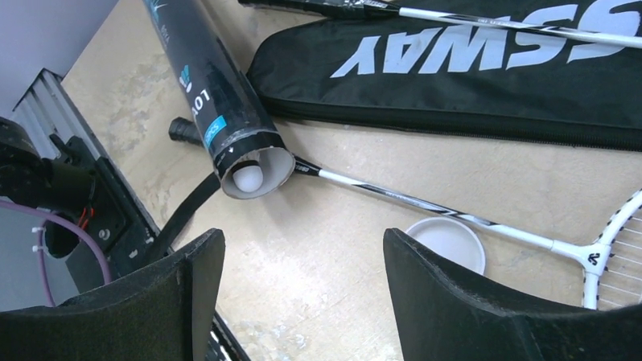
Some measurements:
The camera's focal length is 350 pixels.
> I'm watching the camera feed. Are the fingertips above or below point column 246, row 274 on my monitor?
Above.
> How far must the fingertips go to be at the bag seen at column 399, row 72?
Around 0.235 m.
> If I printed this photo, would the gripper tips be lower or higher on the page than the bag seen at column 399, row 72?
Lower.
